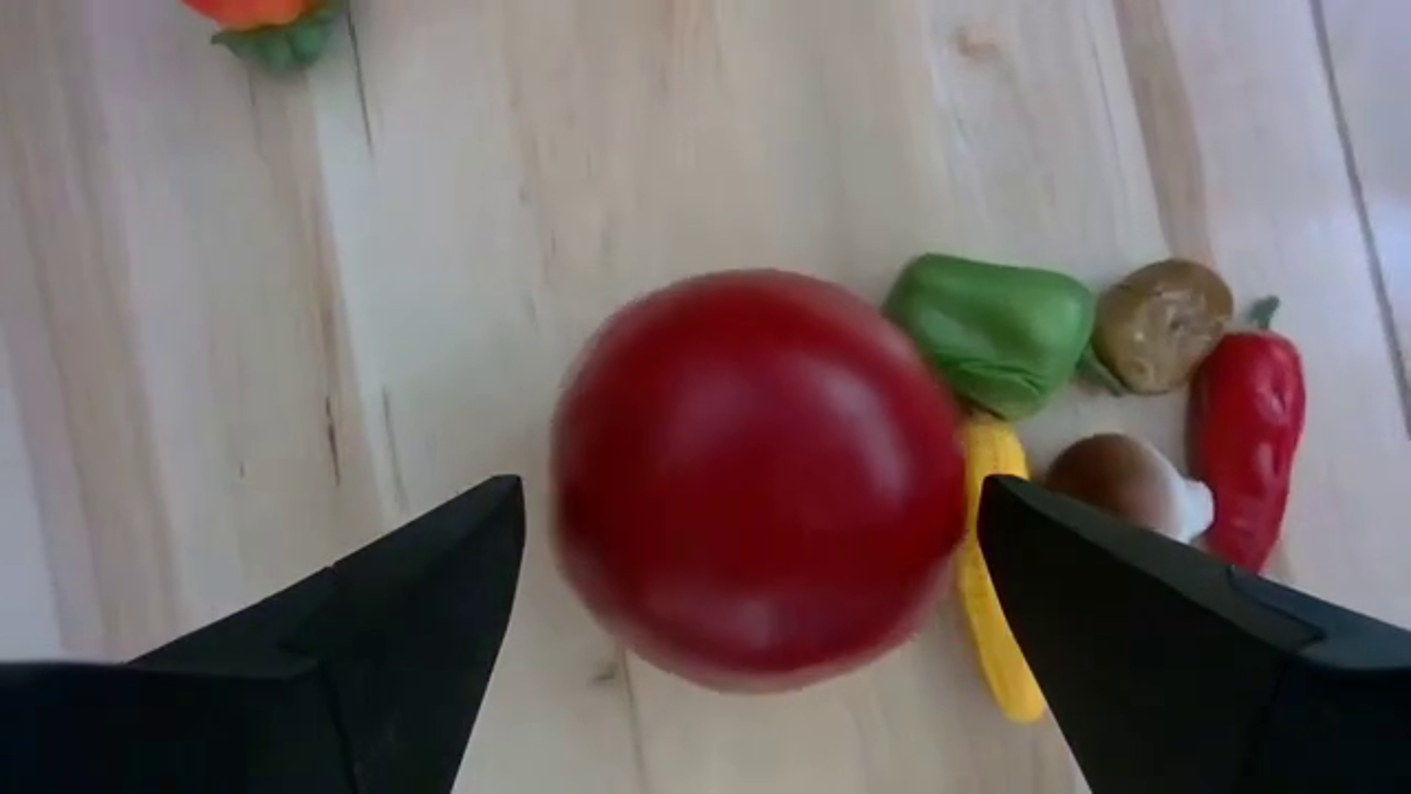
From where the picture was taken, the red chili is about 14.2 centimetres away.
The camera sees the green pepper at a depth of 13.1 centimetres.
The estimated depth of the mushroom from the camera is 13.4 centimetres.
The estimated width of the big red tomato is 5.8 centimetres.
